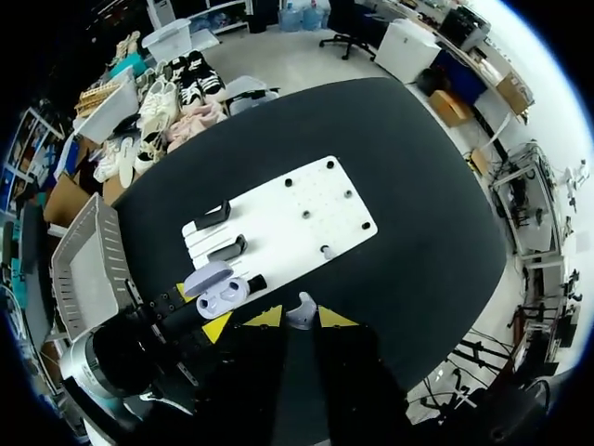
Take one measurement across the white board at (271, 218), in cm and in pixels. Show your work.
Real span ≈ 16.1 cm
Opposite edges: (256, 187), (300, 276)
Span in the image = √((300 - 256)² + (276 - 187)²) = 99 px
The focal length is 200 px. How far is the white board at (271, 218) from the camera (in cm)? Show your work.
Distance = focal length · real span / span in the image = 200 · 16.1 / 99 = 32.5 cm
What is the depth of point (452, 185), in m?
0.36
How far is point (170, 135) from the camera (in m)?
0.54
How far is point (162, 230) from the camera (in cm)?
29.8
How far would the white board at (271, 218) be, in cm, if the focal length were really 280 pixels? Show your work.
Distance = focal length · real span / span in the image = 280 · 16.1 / 99 = 45.5 cm
